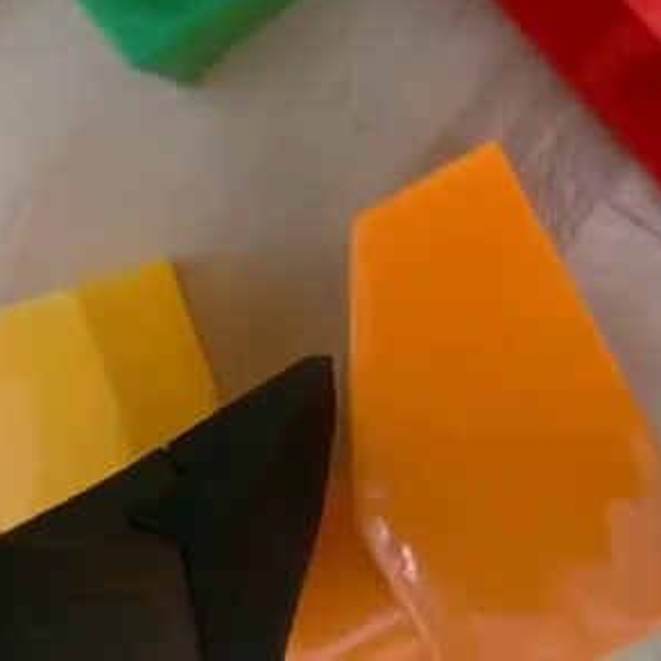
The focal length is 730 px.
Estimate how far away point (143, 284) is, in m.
0.106
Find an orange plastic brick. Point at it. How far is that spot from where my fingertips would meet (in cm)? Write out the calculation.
Where the fingertips would meet: pixel (504, 385), depth ≈ 10.9 cm
Orange plastic brick: pixel (485, 410), depth ≈ 8.3 cm
Forward = object depth − fingertip depth = 8.3 − 10.9 = -2.6 cm
Right of the fingertips ≈ -0.5 cm
Down from the fingertips ≈ -0.1 cm
Total distance = √(forward² + right² + down²) = √((-2.6)² + (-0.5)² + (-0.1)²) = 2.6 cm
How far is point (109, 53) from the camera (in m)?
0.112
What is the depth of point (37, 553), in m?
0.040
